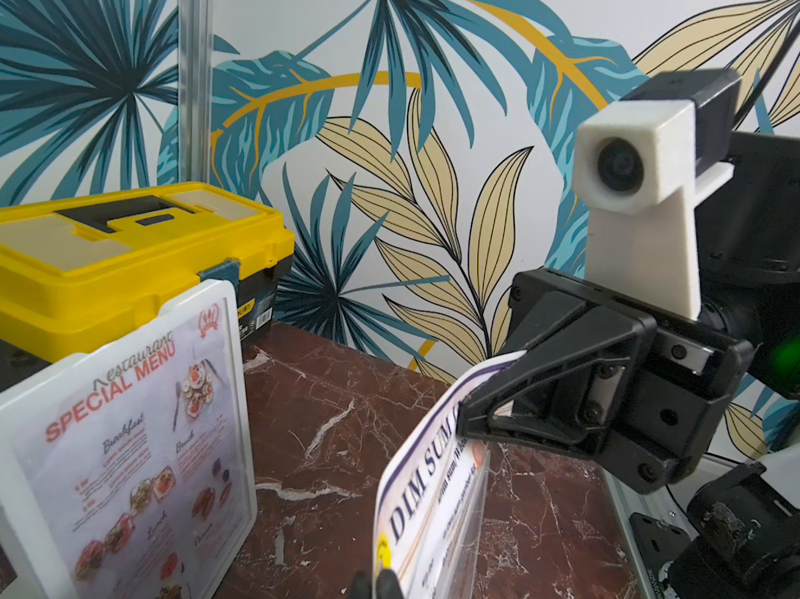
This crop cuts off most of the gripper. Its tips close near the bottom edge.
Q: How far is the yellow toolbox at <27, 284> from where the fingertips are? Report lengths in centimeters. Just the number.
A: 32.5
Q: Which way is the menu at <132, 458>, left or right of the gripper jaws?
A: left
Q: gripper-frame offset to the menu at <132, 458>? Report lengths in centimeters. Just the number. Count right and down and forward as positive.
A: [-12.7, 5.5, 10.7]
